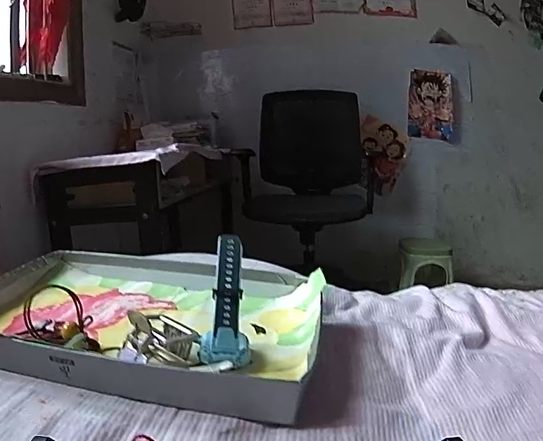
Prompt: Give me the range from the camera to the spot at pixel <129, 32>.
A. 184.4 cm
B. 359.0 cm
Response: A

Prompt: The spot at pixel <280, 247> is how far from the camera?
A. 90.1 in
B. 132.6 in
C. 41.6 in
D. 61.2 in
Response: A

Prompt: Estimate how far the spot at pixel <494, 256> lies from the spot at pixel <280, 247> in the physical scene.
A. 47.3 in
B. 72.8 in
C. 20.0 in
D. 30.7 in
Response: A

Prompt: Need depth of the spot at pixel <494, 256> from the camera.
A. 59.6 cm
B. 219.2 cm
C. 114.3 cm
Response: B

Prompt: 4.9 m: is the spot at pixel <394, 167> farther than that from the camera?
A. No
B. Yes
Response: A

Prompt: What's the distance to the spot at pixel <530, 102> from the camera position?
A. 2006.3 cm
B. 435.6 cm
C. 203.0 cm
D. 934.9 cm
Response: C

